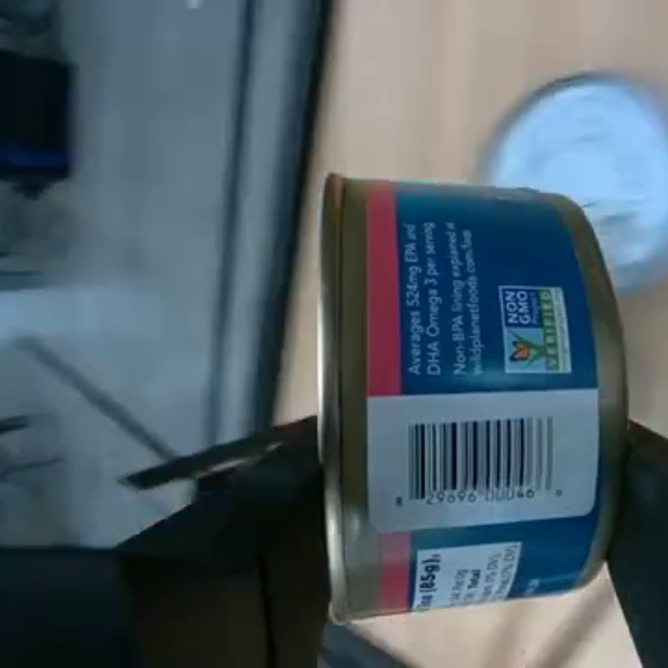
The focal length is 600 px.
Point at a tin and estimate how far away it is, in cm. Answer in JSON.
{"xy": [474, 409], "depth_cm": 8.2}
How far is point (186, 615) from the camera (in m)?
0.050
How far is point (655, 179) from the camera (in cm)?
21.4
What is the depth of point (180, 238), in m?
2.011
